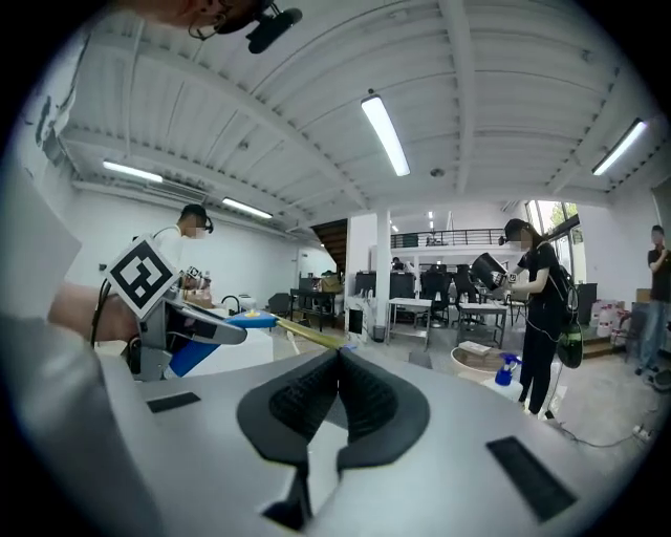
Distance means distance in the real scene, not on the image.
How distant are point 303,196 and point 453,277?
12.325ft

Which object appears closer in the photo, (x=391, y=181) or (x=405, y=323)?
(x=391, y=181)

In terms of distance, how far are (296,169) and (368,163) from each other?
129.3 centimetres

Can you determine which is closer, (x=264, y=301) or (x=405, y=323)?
(x=405, y=323)

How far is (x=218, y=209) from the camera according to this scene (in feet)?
12.007

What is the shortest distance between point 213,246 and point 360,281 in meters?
4.144

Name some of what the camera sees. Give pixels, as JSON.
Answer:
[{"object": "squeegee", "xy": [252, 314]}]

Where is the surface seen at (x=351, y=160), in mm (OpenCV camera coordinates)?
(217, -1827, 2346)

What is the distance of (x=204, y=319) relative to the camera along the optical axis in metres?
0.166

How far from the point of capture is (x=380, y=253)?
337.2 cm

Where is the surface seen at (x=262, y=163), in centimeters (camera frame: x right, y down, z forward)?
(-132.7, -187.0, 230.9)

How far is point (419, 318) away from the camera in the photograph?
127.65 inches

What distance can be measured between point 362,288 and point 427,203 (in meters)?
2.345

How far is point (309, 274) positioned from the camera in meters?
5.281

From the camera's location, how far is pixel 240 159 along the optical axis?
2.145 meters

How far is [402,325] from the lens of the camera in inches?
122.39

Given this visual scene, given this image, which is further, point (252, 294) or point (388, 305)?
point (252, 294)

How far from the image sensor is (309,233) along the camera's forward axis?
230.69 inches
